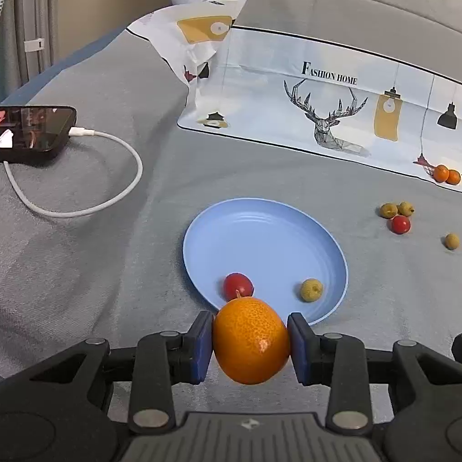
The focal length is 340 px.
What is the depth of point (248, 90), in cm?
68.5
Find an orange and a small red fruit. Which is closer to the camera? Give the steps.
Orange: at (251, 341), depth ≈ 12.6 cm
Small red fruit: at (235, 286), depth ≈ 35.0 cm
Comparison: 12.6 < 35.0
Answer: orange
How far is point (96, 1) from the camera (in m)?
0.694
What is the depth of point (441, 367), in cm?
7.9
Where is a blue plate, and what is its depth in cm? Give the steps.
Pixel: (266, 240)
Opposite edges: (183, 243), (348, 274)
Span in pixels = √((348 - 183)² + (274 - 243)²) = 168 px
Real span ≈ 19.7 cm
Distance = focal length × real span / span in pixels = 340 × 19.7 / 168 = 39.9 cm
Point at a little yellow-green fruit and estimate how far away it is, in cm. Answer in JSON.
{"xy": [311, 290], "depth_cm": 37.1}
